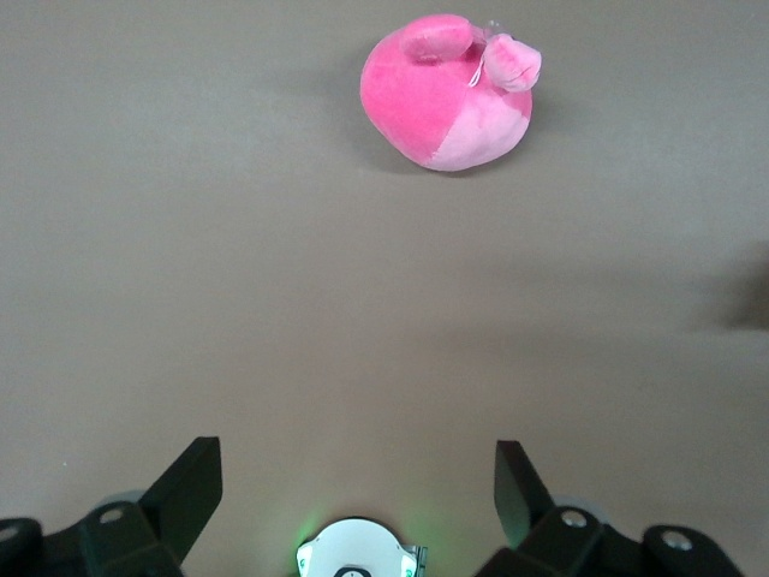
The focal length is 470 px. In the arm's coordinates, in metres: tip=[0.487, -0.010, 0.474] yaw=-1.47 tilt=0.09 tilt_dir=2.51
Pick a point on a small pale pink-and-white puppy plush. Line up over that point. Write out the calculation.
Small pale pink-and-white puppy plush: pixel (447, 83)
Where the gripper would land: (400, 288)
Offset right in the image: about 0.052 m
Offset up in the image: about 0.211 m
Image right, in the arm's axes = (cos(yaw), sin(yaw)) = (cos(-1.47), sin(-1.47)) = (0.101, -0.995)
Image up, in the arm's axes = (-sin(yaw), cos(yaw)) = (0.995, 0.101)
Move = offset right * image right + offset up * image up = 0.052 * (0.101, -0.995) + 0.211 * (0.995, 0.101) = (0.215, -0.030) m
Goal = tip + move = (0.487, -0.010) + (0.215, -0.030) = (0.702, -0.040) m
Length of the move = sqrt(0.215^2 + (-0.030)^2) = 0.217 m
Already lined up (within 0.02 m)? 0.217 >= 0.02, so no
